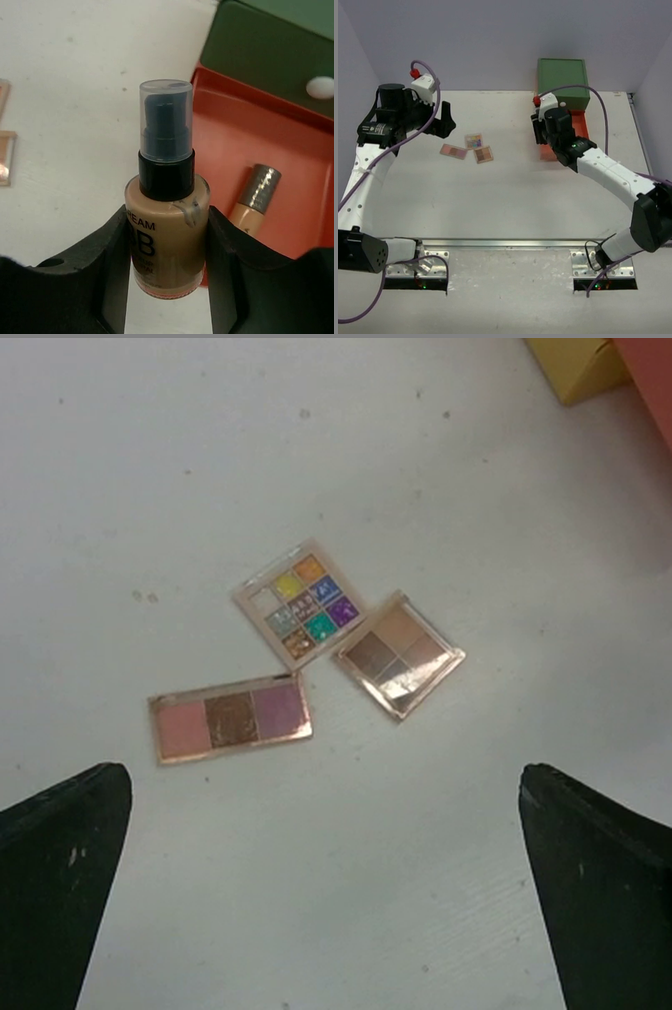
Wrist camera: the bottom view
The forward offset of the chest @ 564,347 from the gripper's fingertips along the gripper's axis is 41.1 cm.
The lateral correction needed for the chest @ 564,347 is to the right.
